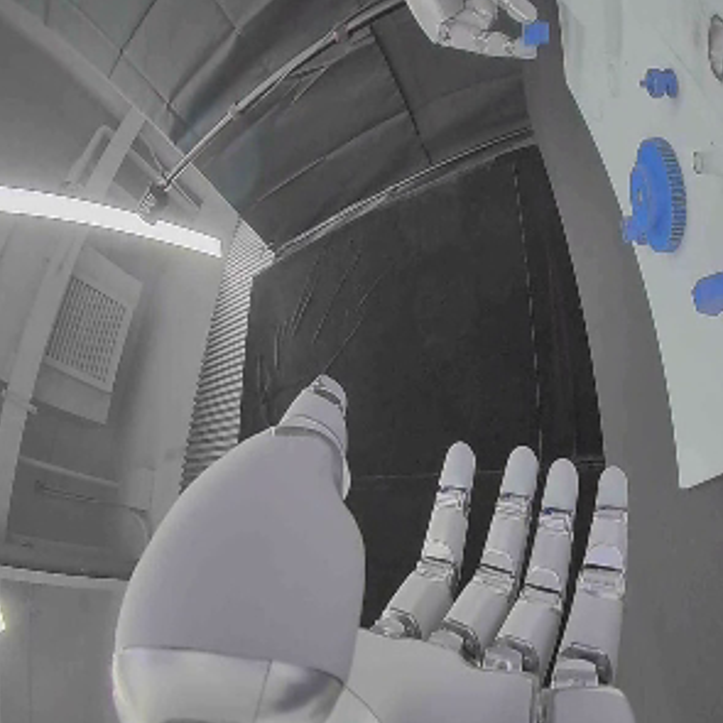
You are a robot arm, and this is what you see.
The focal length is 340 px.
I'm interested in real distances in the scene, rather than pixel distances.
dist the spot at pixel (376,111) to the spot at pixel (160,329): 1863 millimetres
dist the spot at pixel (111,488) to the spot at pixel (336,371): 1885 millimetres
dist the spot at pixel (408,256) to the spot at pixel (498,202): 310 millimetres
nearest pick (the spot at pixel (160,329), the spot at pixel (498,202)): The spot at pixel (498,202)
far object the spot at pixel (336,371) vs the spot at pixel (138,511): The spot at pixel (138,511)
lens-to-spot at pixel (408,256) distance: 1066 millimetres
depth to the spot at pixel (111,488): 1831 millimetres
